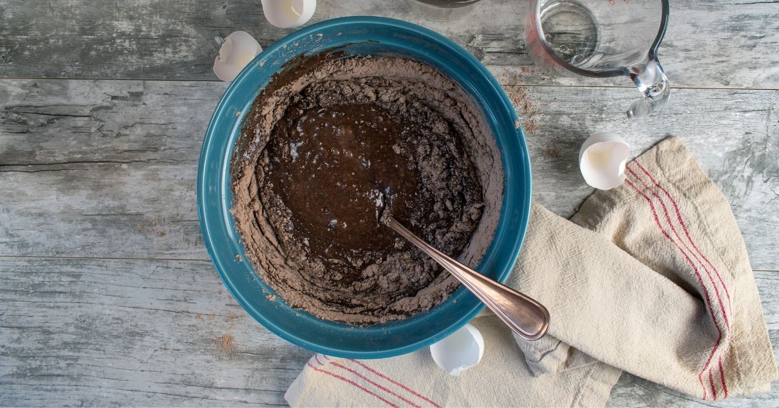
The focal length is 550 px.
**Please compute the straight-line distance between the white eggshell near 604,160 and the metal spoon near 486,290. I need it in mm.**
about 167 mm

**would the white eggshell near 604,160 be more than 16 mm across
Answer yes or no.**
yes

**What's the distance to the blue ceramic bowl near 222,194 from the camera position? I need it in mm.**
about 436 mm

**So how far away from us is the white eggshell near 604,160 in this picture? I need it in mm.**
about 458 mm

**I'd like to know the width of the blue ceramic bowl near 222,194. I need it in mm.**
about 260 mm

